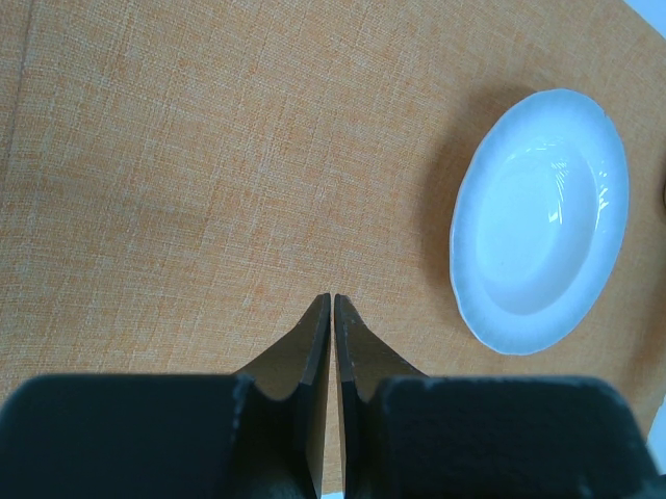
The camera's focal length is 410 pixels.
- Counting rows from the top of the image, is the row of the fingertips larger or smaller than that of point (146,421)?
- smaller
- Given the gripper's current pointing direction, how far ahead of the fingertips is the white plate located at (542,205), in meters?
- approx. 0.168 metres
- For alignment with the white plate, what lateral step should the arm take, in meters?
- right by 0.176 metres
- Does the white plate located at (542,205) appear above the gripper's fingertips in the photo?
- yes
